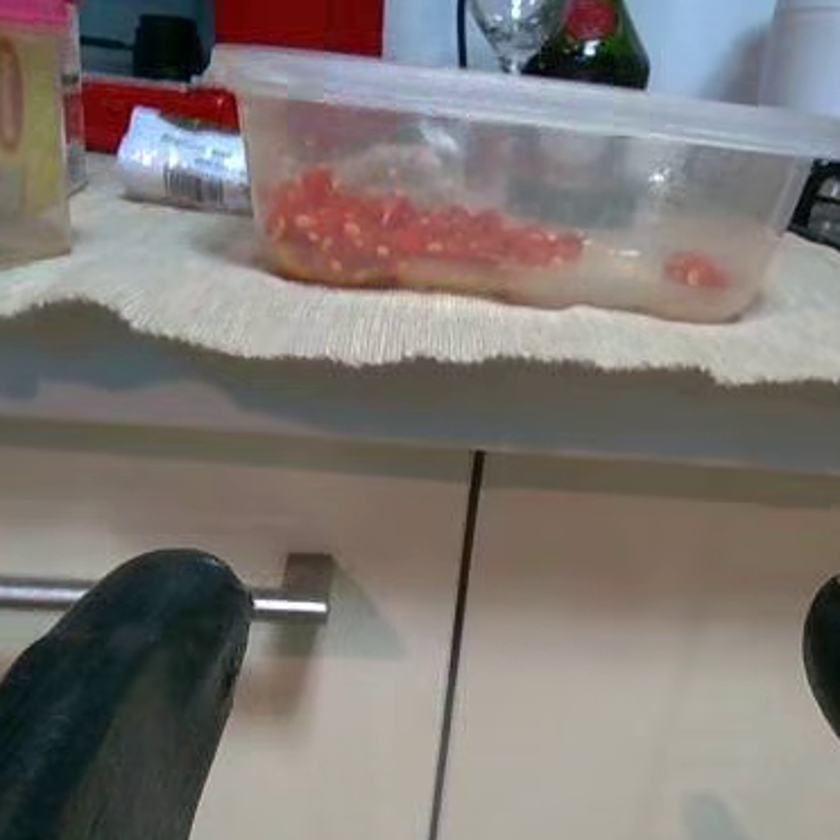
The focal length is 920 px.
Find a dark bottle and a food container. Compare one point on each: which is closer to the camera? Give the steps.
Dark bottle: at (596, 46), depth: about 64.1 cm
Food container: at (465, 182), depth: about 25.7 cm
Depths: 25.7 < 64.1
Closer to the camera: food container
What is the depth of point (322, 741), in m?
0.332
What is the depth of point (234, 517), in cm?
28.6
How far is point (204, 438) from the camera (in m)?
0.271
